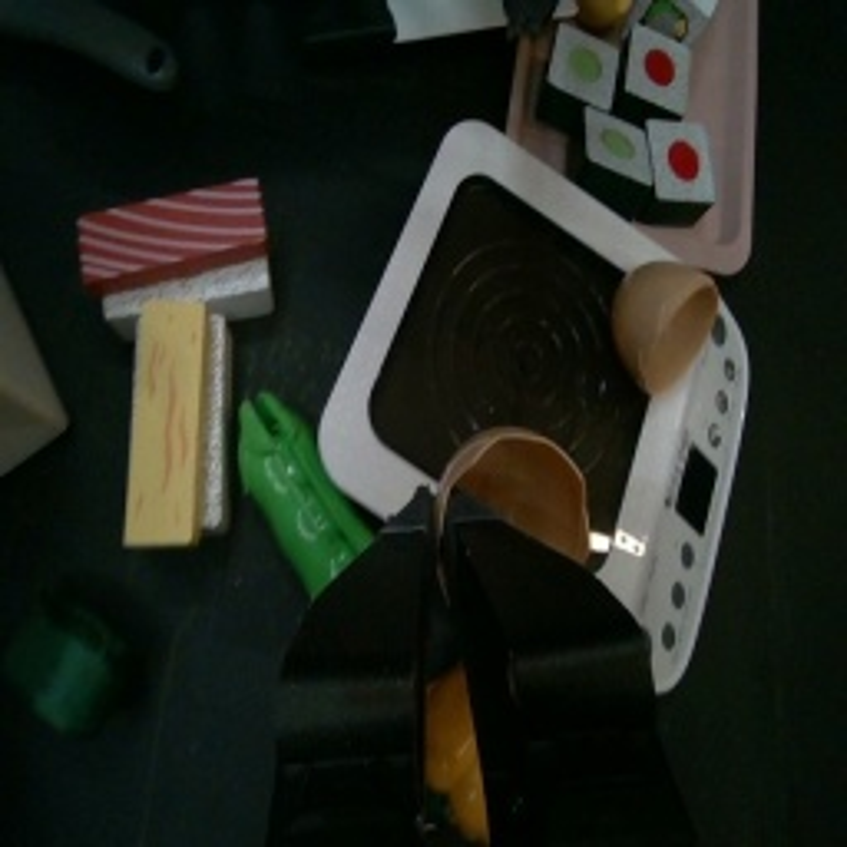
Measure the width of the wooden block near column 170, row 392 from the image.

It measures about 0.025 m.

